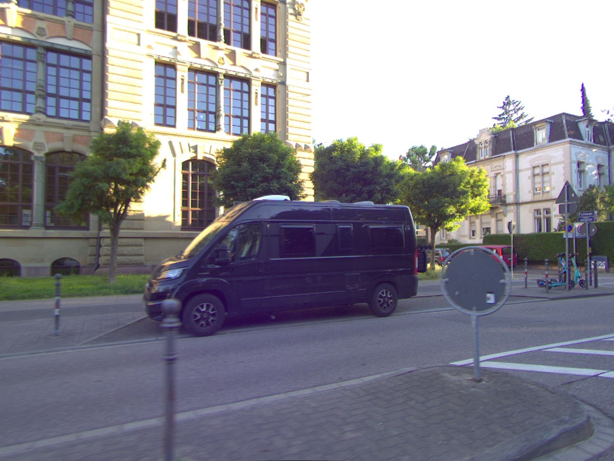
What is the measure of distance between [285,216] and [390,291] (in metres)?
2.98

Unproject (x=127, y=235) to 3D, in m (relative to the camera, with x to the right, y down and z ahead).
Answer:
(-8.20, 0.21, 17.17)

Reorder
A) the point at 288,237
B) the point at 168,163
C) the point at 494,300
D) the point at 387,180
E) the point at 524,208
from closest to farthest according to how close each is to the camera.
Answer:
the point at 494,300 < the point at 288,237 < the point at 387,180 < the point at 168,163 < the point at 524,208

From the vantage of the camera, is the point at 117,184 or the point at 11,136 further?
the point at 11,136

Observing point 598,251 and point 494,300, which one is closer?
point 494,300

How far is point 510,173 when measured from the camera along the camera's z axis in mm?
37260

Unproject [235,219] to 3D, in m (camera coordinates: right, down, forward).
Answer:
(-1.34, -0.19, 7.09)

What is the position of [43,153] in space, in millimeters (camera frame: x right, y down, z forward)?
(-12001, -3380, 17074)

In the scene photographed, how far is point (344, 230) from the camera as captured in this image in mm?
8152

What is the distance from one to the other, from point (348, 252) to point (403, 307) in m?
2.27

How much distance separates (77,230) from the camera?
1711 cm

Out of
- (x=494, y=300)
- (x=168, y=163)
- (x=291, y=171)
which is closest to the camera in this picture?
(x=494, y=300)

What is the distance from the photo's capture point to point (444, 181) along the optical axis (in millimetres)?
18122

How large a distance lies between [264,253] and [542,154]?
3630 centimetres

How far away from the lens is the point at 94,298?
1020cm

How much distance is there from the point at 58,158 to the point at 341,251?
748 inches

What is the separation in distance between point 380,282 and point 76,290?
361 inches

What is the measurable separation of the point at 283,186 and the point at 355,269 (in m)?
6.72

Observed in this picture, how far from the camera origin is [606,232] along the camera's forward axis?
25121 mm

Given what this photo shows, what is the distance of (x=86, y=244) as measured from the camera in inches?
679

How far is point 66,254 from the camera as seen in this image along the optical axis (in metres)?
16.9

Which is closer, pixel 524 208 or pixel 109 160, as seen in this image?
pixel 109 160

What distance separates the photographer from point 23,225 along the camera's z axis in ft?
54.6
